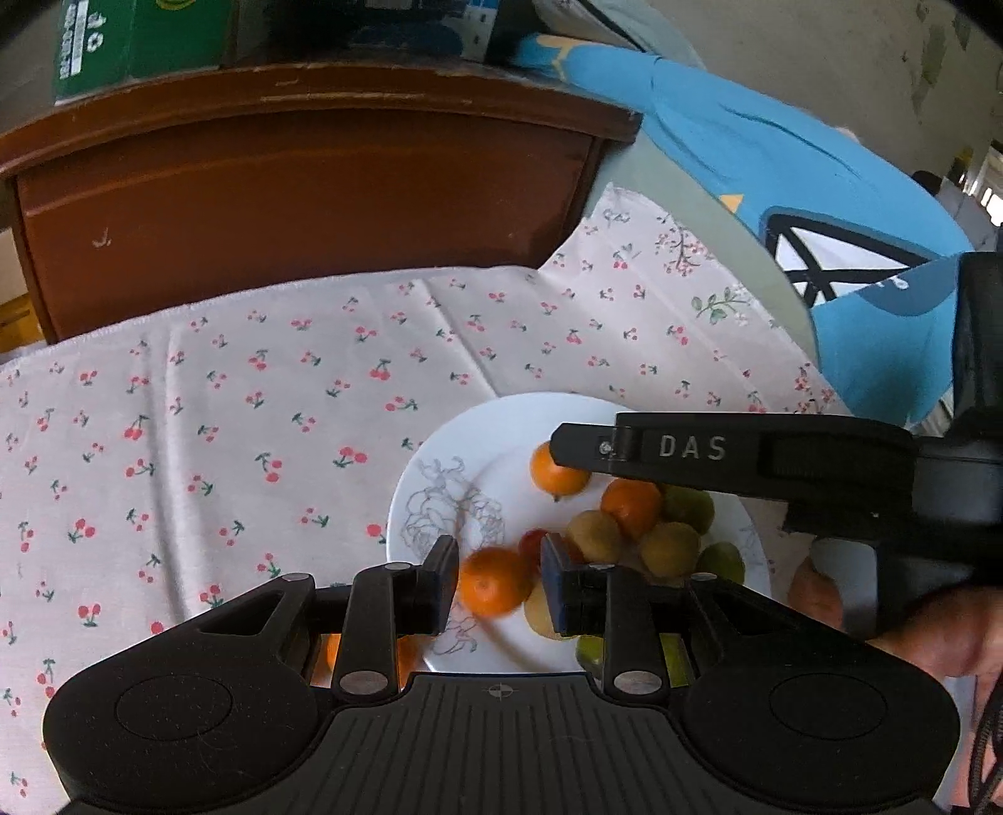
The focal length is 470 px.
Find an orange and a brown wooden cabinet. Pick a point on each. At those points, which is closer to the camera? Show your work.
Orange: at (493, 580), depth: about 17.8 cm
Brown wooden cabinet: at (301, 189), depth: about 25.8 cm
Compare the depths: 17.8 < 25.8
Closer: orange
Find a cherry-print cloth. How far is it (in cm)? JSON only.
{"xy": [251, 408], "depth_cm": 23.5}
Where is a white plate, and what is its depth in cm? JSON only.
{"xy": [439, 464], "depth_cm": 23.2}
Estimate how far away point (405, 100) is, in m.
0.231
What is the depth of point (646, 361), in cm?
34.8
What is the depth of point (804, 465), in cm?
8.7
